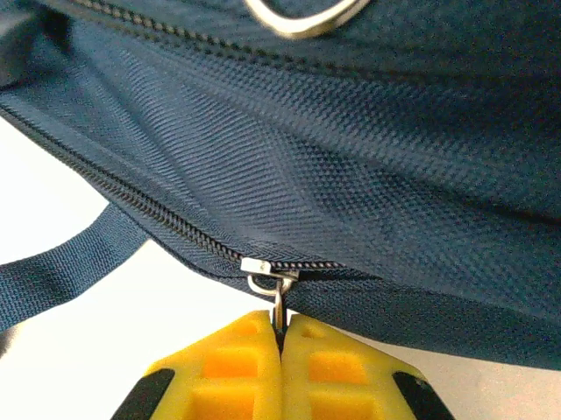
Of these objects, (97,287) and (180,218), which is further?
(97,287)

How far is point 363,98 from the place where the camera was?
0.056m

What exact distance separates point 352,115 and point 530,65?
0.025 metres

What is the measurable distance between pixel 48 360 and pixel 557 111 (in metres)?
0.180

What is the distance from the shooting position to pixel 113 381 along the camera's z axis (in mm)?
130

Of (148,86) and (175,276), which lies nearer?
(148,86)

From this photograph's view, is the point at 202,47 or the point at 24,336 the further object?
the point at 24,336

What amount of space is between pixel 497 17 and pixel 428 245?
0.034 meters

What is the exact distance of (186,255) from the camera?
9.8cm

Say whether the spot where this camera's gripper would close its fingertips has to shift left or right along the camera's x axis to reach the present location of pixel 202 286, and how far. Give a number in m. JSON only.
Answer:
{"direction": "left", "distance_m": 0.029}

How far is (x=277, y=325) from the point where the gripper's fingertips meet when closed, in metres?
0.011

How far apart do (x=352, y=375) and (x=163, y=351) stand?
82 mm

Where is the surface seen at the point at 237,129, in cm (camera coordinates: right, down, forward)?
(-0.8, -1.6, 6.9)

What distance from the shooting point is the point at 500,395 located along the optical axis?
0.094 m

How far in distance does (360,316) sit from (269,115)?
5.5 centimetres

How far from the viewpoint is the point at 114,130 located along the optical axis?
9.5cm

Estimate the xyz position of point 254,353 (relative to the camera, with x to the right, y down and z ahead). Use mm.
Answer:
(-5, 30, 72)

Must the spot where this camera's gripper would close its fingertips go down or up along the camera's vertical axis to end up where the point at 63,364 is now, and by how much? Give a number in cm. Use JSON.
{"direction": "down", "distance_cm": 2.9}

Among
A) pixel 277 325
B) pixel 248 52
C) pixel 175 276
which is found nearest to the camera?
pixel 248 52

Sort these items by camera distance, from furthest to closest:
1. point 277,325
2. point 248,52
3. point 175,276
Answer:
1. point 175,276
2. point 277,325
3. point 248,52

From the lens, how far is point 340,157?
2.44 inches

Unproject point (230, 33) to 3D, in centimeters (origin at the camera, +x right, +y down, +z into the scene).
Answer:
(-0.9, -3.1, 6.0)

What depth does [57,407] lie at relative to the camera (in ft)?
0.445

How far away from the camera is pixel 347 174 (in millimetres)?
63

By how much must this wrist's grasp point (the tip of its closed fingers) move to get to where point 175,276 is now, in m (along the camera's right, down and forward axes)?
(-0.040, -0.009, 0.035)

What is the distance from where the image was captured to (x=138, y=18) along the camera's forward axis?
0.221 ft

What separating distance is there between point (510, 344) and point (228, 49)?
8.7 cm
